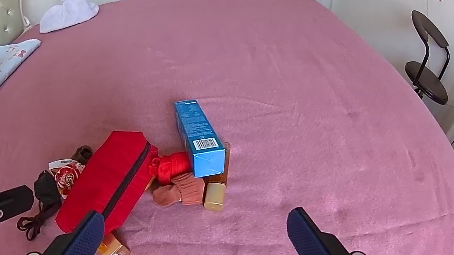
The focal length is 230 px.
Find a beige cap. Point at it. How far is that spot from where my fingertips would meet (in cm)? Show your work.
Where the fingertips would meet: at (196, 209), depth ≈ 12.9 cm
Beige cap: at (215, 189), depth ≈ 34.0 cm
Ahead = object depth − fingertip depth = 34.0 − 12.9 = 21.1 cm
Right of the fingertips ≈ 3.0 cm
Down from the fingertips ≈ 2.9 cm
Distance = √(ahead² + right² + down²) = √(21.1² + 3.0² + 2.9²) = 21.5 cm
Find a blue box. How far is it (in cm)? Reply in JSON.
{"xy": [205, 149], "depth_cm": 31.4}
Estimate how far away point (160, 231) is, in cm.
32.9
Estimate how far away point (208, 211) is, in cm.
34.5
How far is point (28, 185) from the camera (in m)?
0.410
